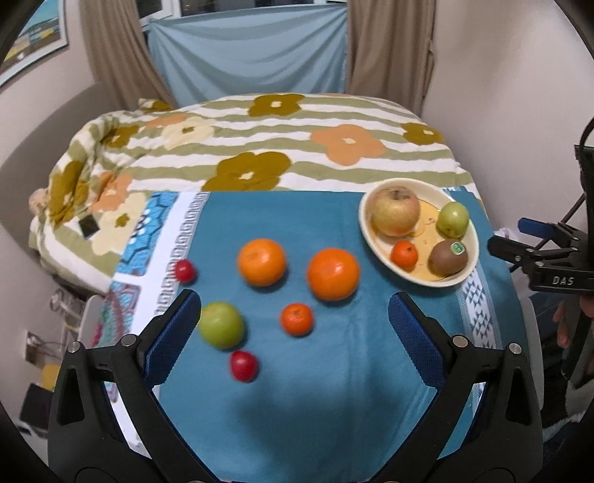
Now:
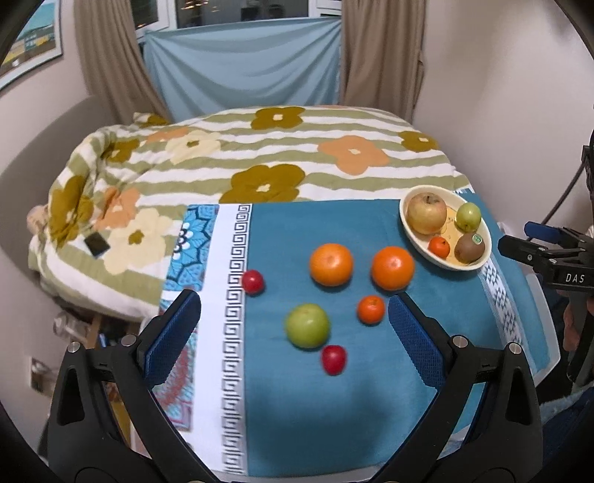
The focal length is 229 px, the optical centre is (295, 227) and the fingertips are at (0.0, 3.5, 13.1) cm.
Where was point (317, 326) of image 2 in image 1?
[226, 327]
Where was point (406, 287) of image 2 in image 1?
[350, 297]
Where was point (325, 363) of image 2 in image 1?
[233, 368]
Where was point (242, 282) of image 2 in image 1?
[176, 270]
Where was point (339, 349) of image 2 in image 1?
[248, 356]
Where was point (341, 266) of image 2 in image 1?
[269, 266]
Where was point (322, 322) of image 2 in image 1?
[232, 323]
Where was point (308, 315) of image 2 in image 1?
[215, 314]
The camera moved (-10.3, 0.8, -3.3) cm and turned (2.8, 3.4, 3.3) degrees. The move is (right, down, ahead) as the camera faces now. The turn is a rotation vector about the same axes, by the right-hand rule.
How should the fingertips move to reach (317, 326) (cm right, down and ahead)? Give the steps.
Same point in image 1: (226, 327)
Lens distortion: too large to triangulate
Depth ~ 23.0 cm
Right of the camera ~ 2.4 cm
Down from the camera ~ 10.7 cm
From the fingertips = (right, down, depth) - fingertips = (2.4, 10.7, 23.0) - (0.0, 3.5, 13.1) = (2.4, 7.2, 9.9) cm
If I closed now, would that point be between the fingertips? no
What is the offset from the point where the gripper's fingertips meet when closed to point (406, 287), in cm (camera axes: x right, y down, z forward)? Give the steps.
Same point in image 1: (350, 297)
Lens distortion: too large to triangulate
Depth ~ 30.0 cm
Right of the camera ~ 16.4 cm
Down from the camera ~ 8.7 cm
From the fingertips = (right, down, depth) - fingertips = (16.4, 8.7, 30.0) - (0.0, 3.5, 13.1) = (16.4, 5.2, 16.9) cm
If I closed now, would that point be between the fingertips? no
